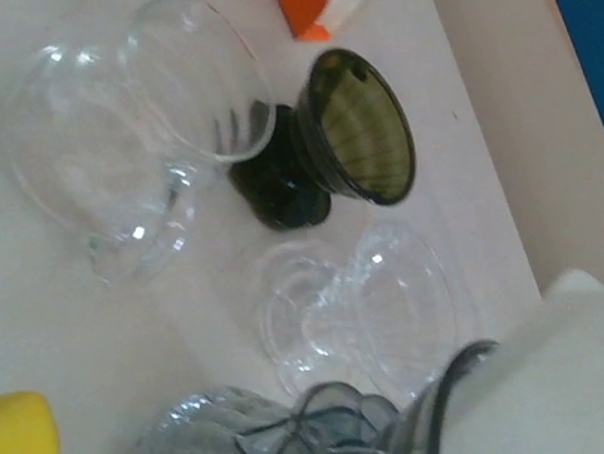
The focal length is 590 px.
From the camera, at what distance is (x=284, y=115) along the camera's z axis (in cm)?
39.2

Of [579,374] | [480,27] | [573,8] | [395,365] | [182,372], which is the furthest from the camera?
[480,27]

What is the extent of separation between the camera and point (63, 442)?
26.2 cm

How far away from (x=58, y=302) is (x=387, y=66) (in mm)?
414

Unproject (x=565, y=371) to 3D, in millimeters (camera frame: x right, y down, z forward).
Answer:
(78, 43, 171)

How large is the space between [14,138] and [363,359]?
26.9 centimetres

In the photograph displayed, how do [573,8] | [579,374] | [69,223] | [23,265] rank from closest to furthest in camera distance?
[579,374]
[23,265]
[69,223]
[573,8]

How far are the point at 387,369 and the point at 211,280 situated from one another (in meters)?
0.170

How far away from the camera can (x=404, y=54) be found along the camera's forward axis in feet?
2.045

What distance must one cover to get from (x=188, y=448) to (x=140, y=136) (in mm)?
172

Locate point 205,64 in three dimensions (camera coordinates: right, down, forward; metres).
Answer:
(-0.063, -0.105, 0.380)

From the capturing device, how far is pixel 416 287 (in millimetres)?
505

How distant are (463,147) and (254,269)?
1.252ft

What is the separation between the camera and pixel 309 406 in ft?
0.769

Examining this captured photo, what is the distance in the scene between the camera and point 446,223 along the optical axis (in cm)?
58.1

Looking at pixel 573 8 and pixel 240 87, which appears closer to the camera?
pixel 240 87

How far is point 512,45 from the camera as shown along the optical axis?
732 mm

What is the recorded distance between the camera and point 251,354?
0.352 meters

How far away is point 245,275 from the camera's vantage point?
0.366m

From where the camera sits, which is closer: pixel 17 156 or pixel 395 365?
pixel 17 156

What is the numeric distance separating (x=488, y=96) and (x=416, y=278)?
366 mm

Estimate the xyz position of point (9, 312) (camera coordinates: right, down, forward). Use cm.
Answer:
(-12.6, 3.7, 26.1)

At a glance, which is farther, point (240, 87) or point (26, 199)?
point (240, 87)
